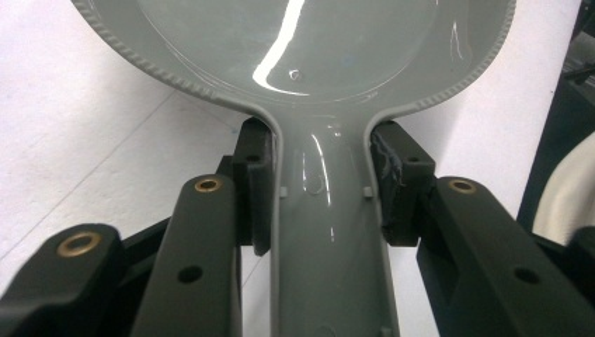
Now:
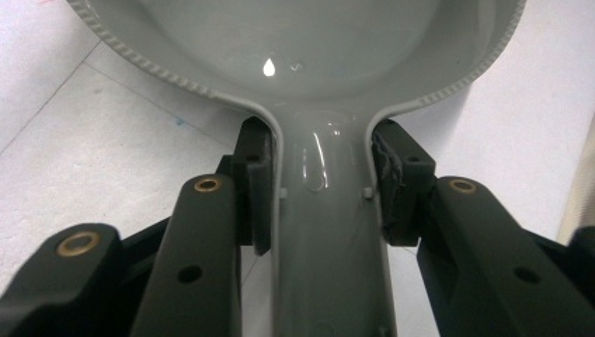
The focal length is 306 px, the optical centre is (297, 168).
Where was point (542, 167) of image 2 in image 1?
[499, 179]
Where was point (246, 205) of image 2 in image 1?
on the gripper
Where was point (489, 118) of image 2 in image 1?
[456, 142]
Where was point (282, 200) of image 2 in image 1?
moved
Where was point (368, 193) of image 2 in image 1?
moved
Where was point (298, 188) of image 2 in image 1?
moved
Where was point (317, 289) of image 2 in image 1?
moved
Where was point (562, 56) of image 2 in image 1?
[512, 103]
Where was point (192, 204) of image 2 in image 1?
on the gripper
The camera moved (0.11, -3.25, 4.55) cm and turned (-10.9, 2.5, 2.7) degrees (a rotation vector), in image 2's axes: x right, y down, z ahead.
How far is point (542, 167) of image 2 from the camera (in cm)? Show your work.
Match in image 1: (499, 179)
Lens distortion: small
Without the rotation = (499, 179) rotated by (10.9, -2.5, -2.7) degrees = (482, 112)
Disparity in x = 482 - 542 = -60 px
Pixels from centre = 482 - 297 = 185 px
Depth = (focal length * move right - pixels from centre * move ahead) / disparity = (306 * 0.11 - 185 * 4.55) / (-60) = (33.66 - 841.75) / (-60) = -808.09 / (-60) = 13.5 cm
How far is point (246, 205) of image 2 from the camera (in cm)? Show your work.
Match in image 1: it moves with the camera, so can't triangulate
Depth by eye: about 8.0 cm
